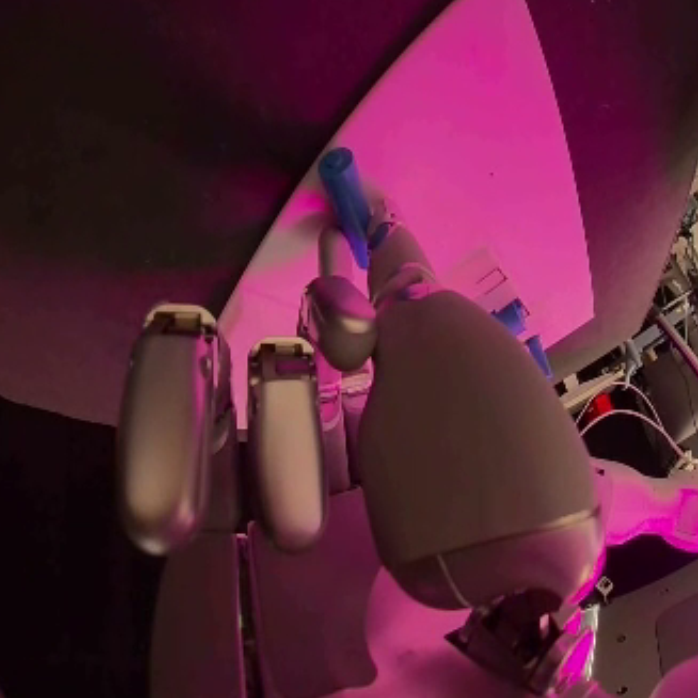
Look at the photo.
Calculate the distance from pixel column 498, row 84 to pixel column 376, row 144. Measure in millimeters. Say it as you would aloud. -> fifty-four millimetres
What depth would a depth sensor at the camera report for pixel column 376, row 144? Measure in millimeters. Say it as you would aloud. -> one hundred one millimetres
I want to know how far pixel column 410, row 16 is from the camera. Measure in millimeters. Say it as you would aloud. -> sixty-seven millimetres
Which is the more faraway one, pixel column 201, row 295 or pixel column 519, row 159? -> pixel column 201, row 295
Which is closest to the camera between pixel column 404, row 82 and pixel column 575, row 223? -> pixel column 404, row 82
Judge whether pixel column 498, row 84 lies more than 63 millimetres away from the camera. Return a boolean. -> true
how far between pixel column 519, row 159 and pixel column 201, row 295
Measure in millimeters. Say it as you would aloud. -> one hundred seventy-nine millimetres
